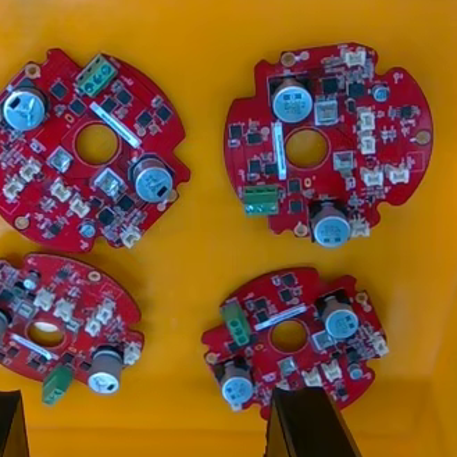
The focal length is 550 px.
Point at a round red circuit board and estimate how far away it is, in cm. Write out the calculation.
Location: (295, 327)
Endpoints: (205, 355), (382, 328)
Size in the image = √((382 − 205)² + (355 − 328)²) = 179 px
Real size ≈ 9.3 cm
Depth = focal length × real size ÷ size in the image = 550 × 9.3 ÷ 179 = 28.6 cm
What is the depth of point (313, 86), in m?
0.23
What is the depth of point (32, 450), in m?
0.30
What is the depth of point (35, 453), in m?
0.30
